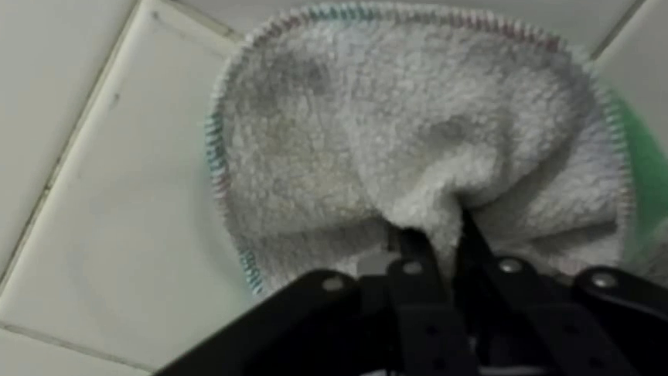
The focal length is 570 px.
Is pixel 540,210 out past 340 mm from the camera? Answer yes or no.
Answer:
no
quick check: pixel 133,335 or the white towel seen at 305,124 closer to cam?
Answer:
the white towel seen at 305,124
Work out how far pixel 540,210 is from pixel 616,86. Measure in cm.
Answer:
roughly 4.4 cm
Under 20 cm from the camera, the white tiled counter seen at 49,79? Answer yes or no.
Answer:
yes
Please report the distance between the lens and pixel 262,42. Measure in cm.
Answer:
roughly 13.5 cm
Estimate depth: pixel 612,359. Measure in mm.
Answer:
roughly 91 mm
